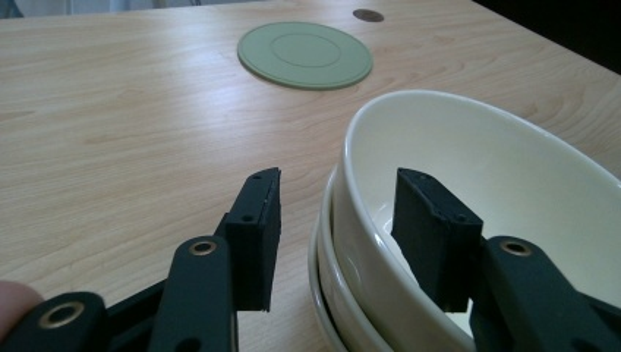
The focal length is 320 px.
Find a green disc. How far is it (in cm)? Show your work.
Position in the image: (300, 55)
Endpoints: (239, 55), (371, 55)
Span in pixels = 371 - 239 = 132 px
Actual span ≈ 15.7 cm
Distance from the camera = focal length · actual span / span in pixels = 320 · 15.7 / 132 = 38.1 cm
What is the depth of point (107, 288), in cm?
17.6
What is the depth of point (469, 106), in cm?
16.6
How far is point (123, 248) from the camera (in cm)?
19.3
